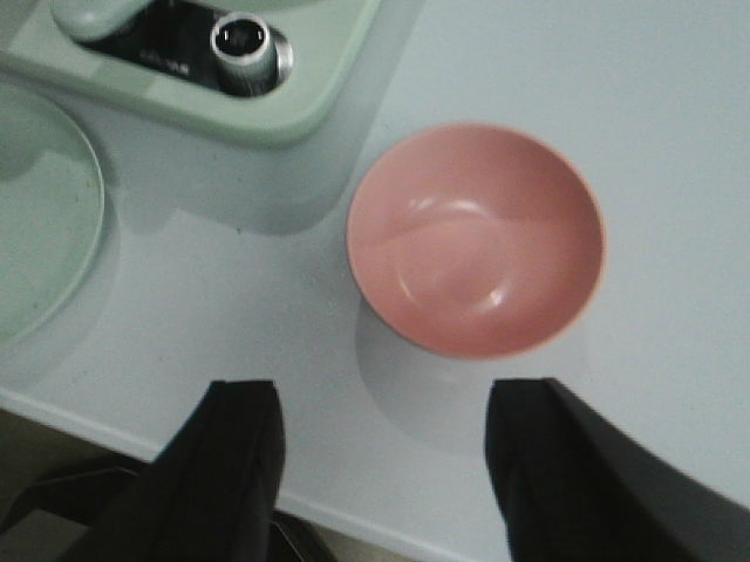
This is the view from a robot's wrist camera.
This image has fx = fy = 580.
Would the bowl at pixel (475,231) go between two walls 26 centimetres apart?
yes
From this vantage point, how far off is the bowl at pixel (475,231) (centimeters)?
34.9 centimetres
